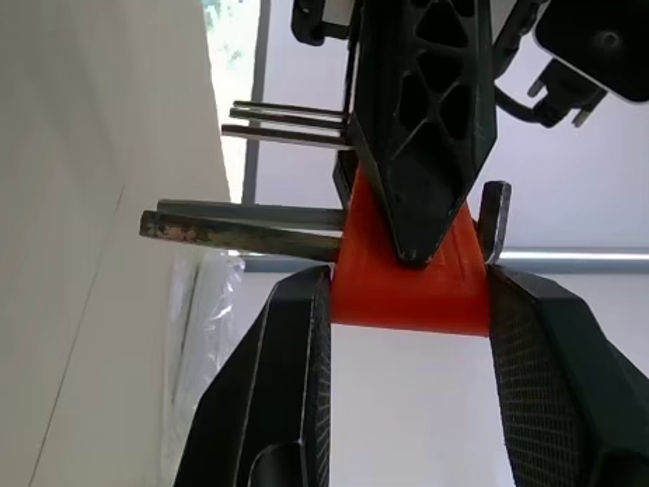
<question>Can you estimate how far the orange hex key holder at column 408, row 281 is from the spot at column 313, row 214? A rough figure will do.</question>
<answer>1 inch</answer>
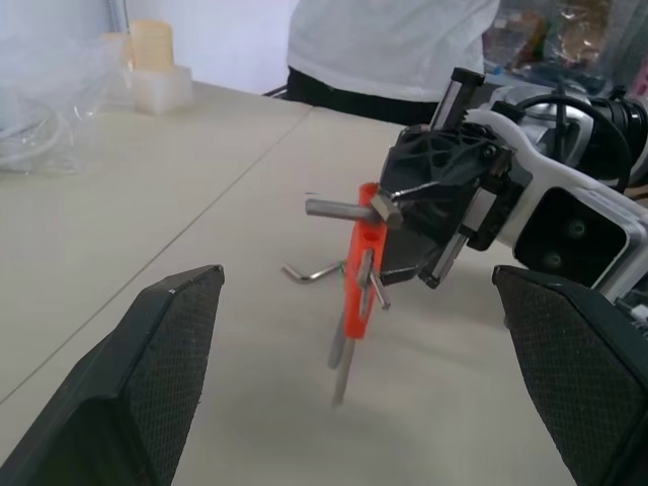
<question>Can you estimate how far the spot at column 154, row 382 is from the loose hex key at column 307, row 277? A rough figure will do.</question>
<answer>10 inches</answer>
